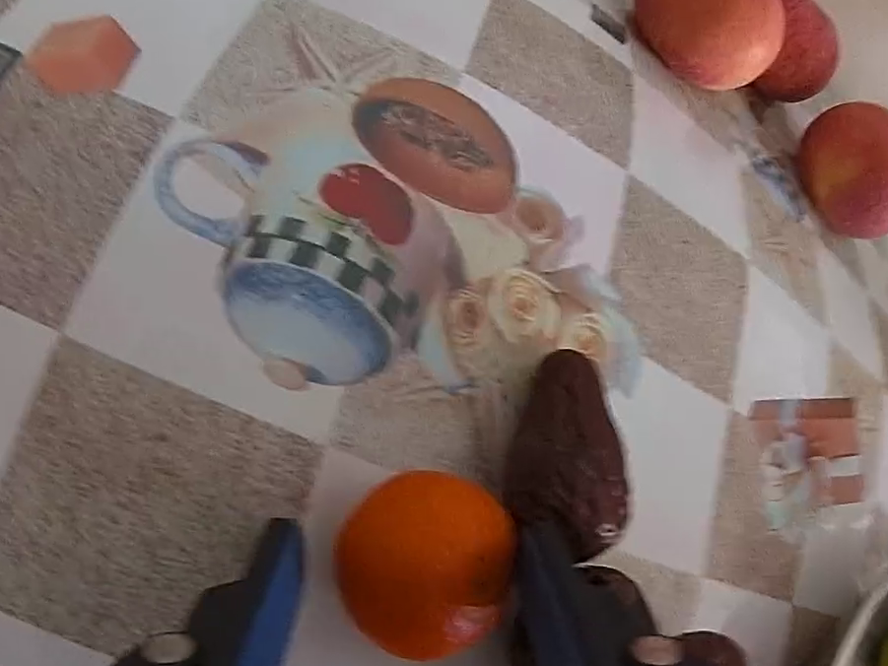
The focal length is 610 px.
(1) Counting the wrinkled dark fruit at x=568, y=460 and the tangerine at x=425, y=564, how many lie further right in the image than the tangerine at x=425, y=564: one or none? Return JSON.
Solution: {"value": "one"}
(2) Would moving the tangerine at x=425, y=564 rightward in the camera view bring it horizontally closer to the wrinkled dark fruit at x=568, y=460? Return JSON.
Solution: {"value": "yes"}
